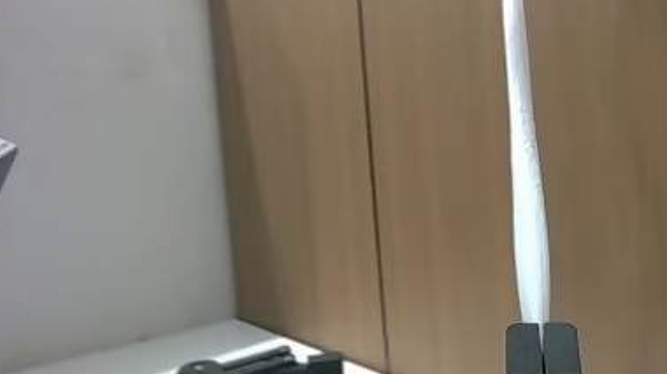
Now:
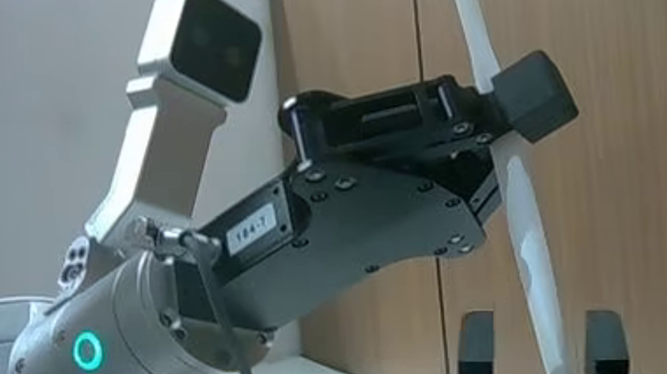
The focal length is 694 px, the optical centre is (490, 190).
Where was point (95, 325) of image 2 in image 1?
moved
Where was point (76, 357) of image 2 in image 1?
moved
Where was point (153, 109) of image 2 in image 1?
moved
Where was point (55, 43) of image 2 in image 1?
out of view
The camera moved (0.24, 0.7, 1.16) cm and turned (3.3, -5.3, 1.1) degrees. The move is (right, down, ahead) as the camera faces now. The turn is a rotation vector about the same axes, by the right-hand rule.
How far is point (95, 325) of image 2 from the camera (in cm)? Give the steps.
In image 1: it moved, so can't triangulate
Estimated depth ~ 23.3 cm
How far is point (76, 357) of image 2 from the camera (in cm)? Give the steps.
In image 1: it moved, so can't triangulate
Estimated depth ~ 23.6 cm
